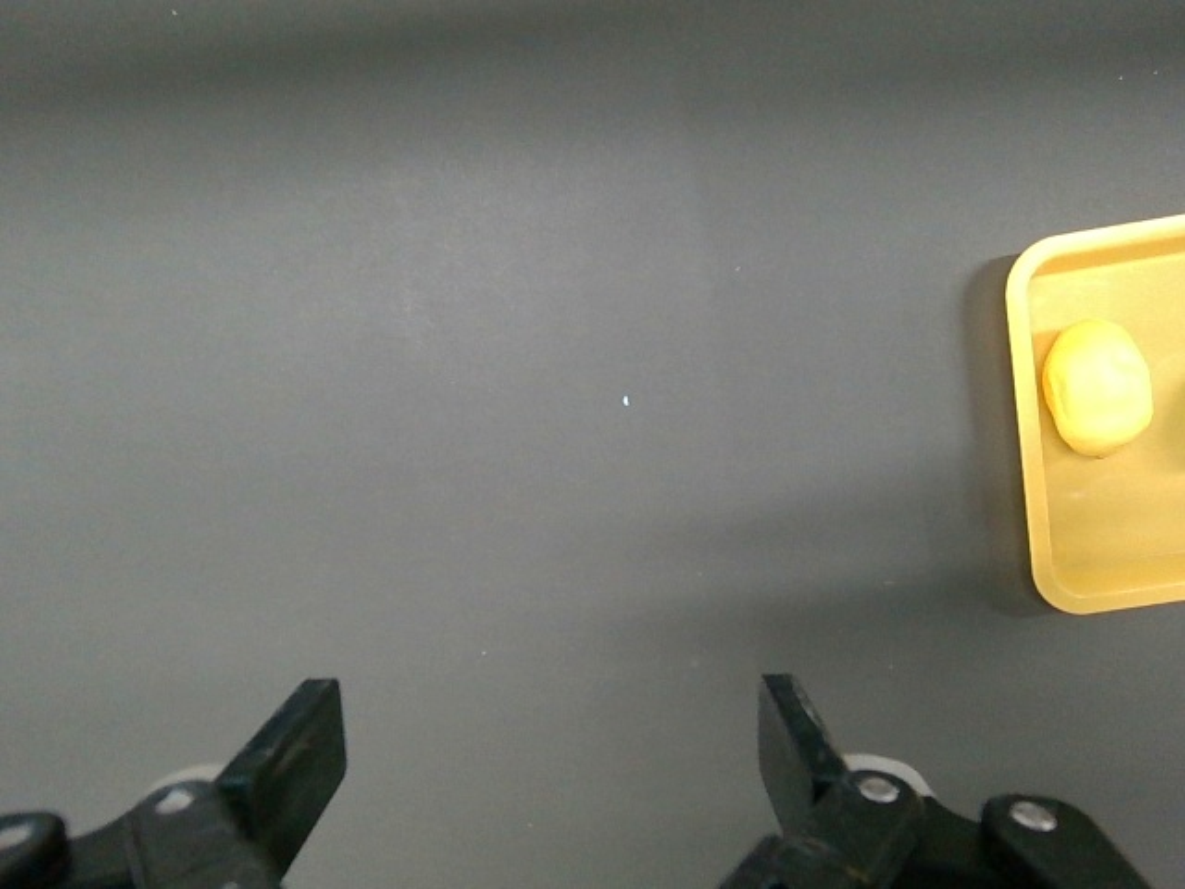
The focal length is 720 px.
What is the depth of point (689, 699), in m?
0.546
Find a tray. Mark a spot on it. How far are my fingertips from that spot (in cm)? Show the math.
Where the fingertips would meet: at (553, 723), depth ≈ 16.4 cm
Tray: at (1104, 517), depth ≈ 51.7 cm
Forward = object depth − fingertip depth = 51.7 − 16.4 = 35.3 cm
Right of the fingertips ≈ 37.8 cm
Down from the fingertips ≈ -1.5 cm
Distance = √(forward² + right² + down²) = √(35.3² + 37.8² + (-1.5)²) = 51.7 cm
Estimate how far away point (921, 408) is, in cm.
51.7
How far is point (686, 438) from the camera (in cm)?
52.3
